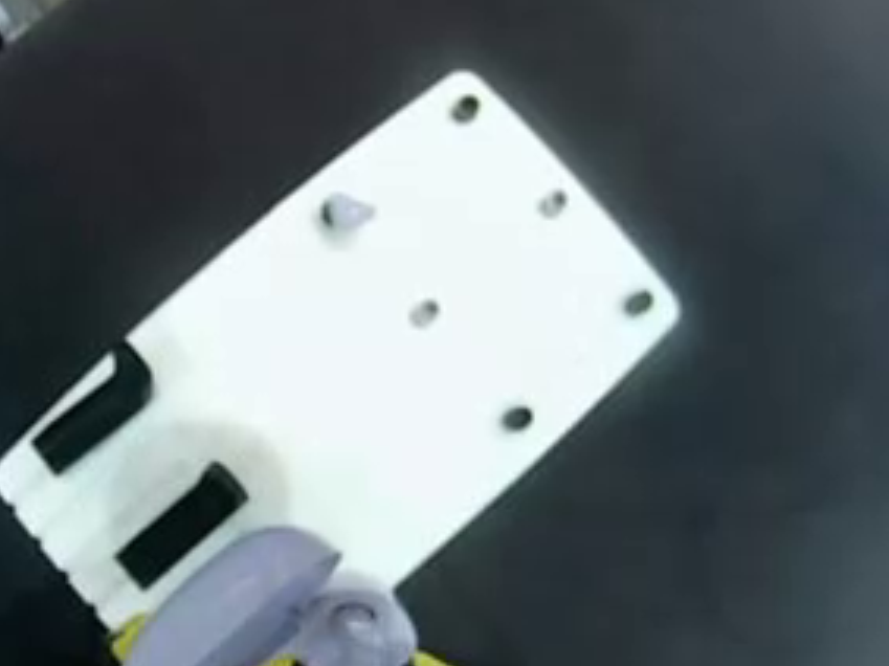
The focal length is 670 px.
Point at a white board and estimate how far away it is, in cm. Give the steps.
Location: (347, 369)
Opposite edges: (222, 251), (450, 536)
Size in pixels = sqrt((450 - 222)**2 + (536 - 251)**2) = 365 px
True size ~ 15.8 cm
Depth = focal length * true size / size in pixels = 670 * 15.8 / 365 = 29.0 cm
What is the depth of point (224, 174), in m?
0.284
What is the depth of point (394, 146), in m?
0.284
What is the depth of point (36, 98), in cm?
28.0
